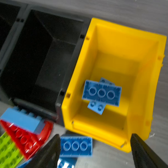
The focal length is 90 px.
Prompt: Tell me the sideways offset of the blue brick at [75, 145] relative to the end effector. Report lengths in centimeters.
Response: Left: 3.8 centimeters

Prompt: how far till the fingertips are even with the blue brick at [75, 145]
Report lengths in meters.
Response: 0.050 meters

